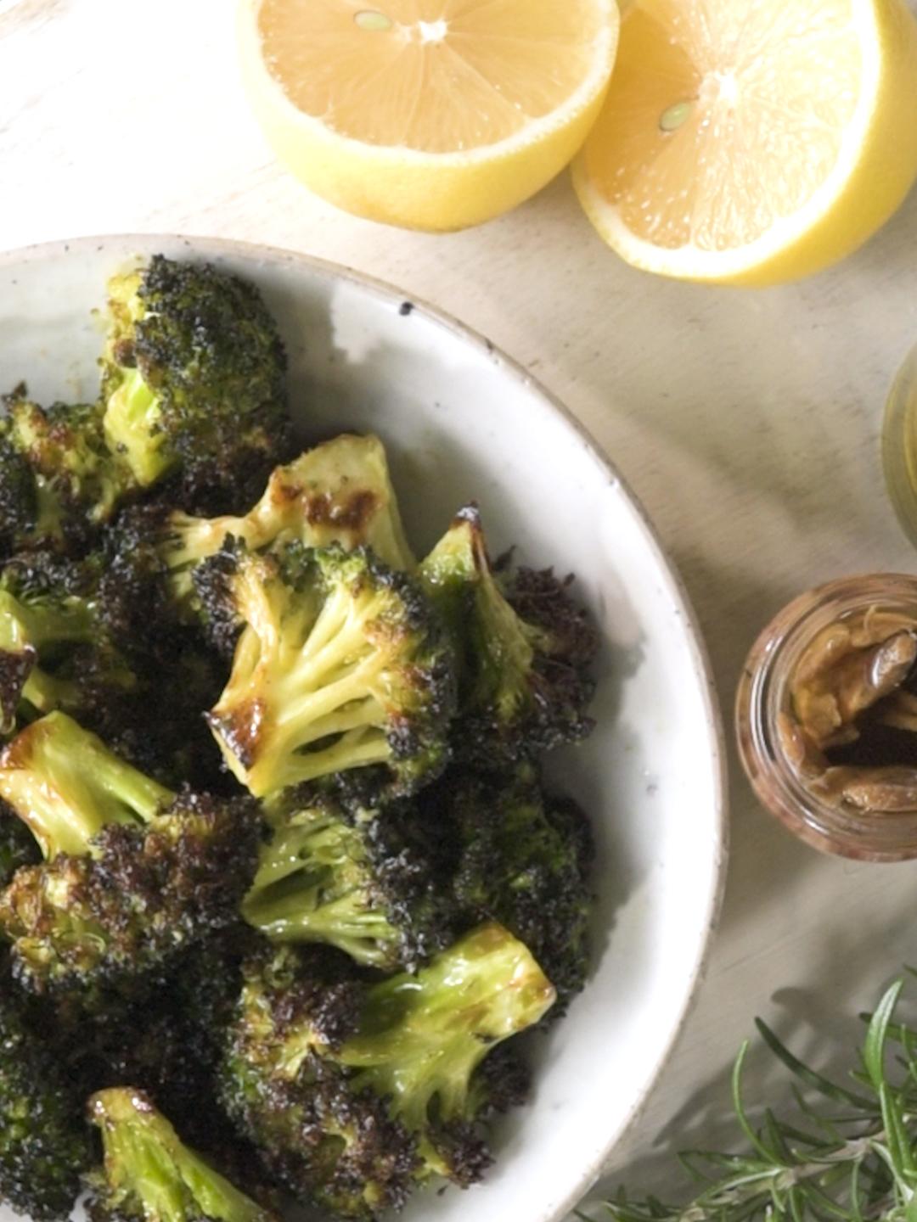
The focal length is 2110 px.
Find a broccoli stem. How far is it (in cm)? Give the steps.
Pixel: (445, 1023)
Opposite edges: (357, 1089), (526, 950)
Apparent span = sqrt((526 - 357)^2 + (1089 - 950)^2) = 219 px
Actual span: about 3.9 cm
Distance from the camera = focal length * actual span / apparent span = 2110 * 3.9 / 219 = 37.6 cm
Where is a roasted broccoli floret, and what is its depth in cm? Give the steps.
Pixel: (378, 1068)
Opposite edges: (246, 1132), (549, 985)
Apparent span = sqrt((549 - 246)^2 + (1132 - 985)^2) = 337 px
Actual span: about 6.0 cm
Distance from the camera = focal length * actual span / apparent span = 2110 * 6.0 / 337 = 37.6 cm
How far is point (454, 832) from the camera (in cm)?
38.4
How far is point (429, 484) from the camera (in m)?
0.396
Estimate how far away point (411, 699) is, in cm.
35.8
